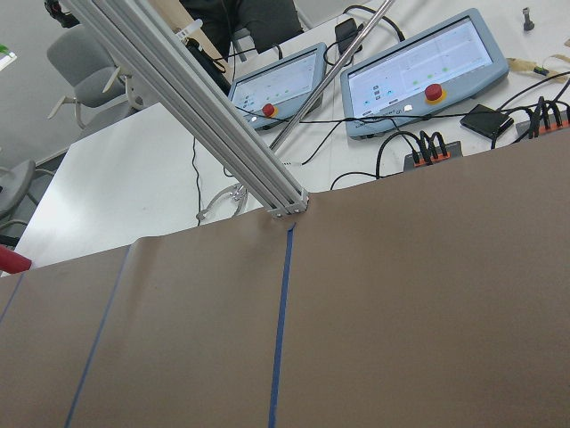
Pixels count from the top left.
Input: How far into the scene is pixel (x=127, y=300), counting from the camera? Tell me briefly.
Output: Its depth is about 766 mm.
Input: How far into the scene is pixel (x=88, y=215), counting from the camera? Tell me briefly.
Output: Its depth is about 1264 mm.
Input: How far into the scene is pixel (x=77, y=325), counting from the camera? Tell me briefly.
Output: Its depth is about 805 mm.
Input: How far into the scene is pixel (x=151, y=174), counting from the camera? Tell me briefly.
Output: Its depth is about 1200 mm.
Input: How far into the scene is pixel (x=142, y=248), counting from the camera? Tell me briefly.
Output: Its depth is about 828 mm.
